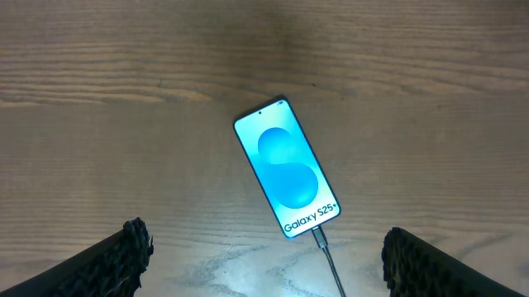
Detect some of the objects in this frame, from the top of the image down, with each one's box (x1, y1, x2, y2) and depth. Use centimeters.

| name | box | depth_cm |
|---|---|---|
| smartphone | [234, 96, 341, 238] | 32.1 |
| black charging cable | [312, 226, 346, 297] | 32.1 |

